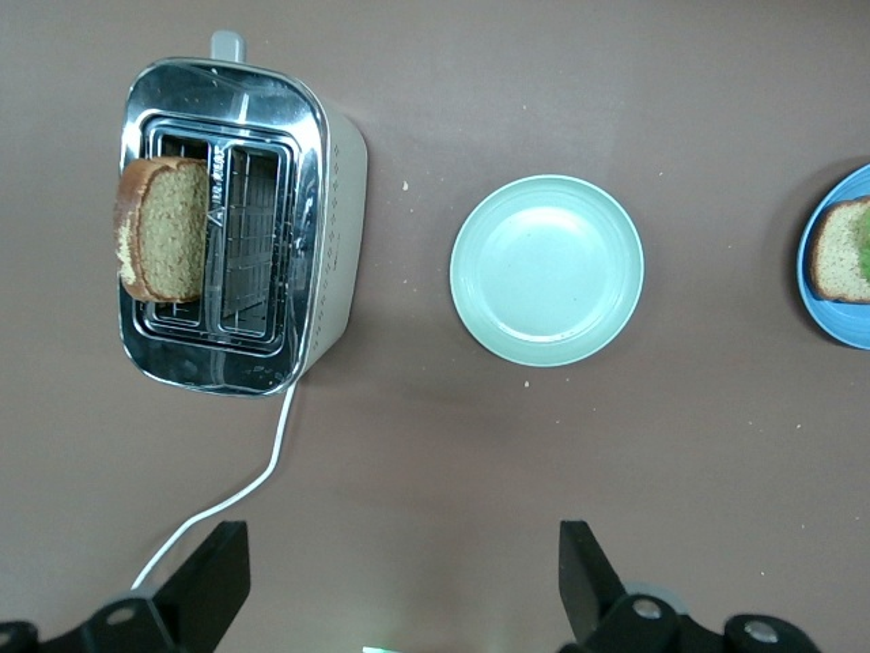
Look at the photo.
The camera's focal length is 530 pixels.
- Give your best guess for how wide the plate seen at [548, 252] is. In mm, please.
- roughly 199 millimetres
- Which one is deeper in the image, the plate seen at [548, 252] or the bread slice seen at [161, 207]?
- the plate
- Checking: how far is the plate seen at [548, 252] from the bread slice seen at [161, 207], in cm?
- roughly 36.3 centimetres
